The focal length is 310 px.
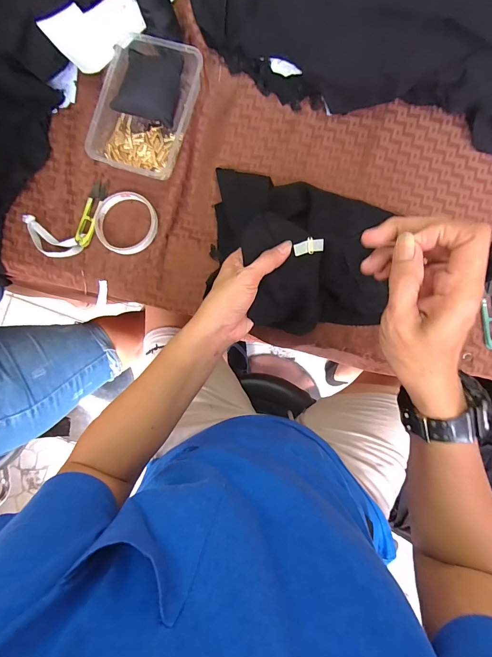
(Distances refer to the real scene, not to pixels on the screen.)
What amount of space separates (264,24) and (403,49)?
169mm

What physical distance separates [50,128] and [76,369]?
401 mm

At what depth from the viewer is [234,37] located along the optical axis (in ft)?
1.383

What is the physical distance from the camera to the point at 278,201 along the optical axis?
16.91 inches

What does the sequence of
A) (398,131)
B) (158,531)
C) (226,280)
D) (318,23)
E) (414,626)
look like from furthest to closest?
(398,131) > (318,23) > (226,280) > (158,531) > (414,626)

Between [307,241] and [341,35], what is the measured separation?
0.265 metres

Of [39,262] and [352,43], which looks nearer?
[352,43]

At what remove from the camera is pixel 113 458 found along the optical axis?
13.13 inches

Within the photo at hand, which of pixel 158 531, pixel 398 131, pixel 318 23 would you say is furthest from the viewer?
pixel 398 131

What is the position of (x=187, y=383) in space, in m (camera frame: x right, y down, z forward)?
(-0.063, 0.061, 0.337)

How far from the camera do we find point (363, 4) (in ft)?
1.179

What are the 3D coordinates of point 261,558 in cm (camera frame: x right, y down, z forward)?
(1.2, 18.1, 23.7)

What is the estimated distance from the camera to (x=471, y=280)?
0.635ft

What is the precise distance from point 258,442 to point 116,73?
0.538 metres

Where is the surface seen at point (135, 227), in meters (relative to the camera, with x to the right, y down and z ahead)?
(-0.156, -0.141, 0.450)

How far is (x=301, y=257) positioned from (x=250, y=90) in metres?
0.292

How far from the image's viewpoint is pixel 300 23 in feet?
1.250

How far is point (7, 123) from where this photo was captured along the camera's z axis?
18.36 inches

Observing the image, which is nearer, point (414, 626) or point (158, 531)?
point (414, 626)

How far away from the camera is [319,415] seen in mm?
548

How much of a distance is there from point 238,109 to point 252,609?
1.840ft

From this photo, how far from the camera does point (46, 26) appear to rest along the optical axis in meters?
0.422

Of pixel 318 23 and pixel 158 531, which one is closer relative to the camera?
pixel 158 531
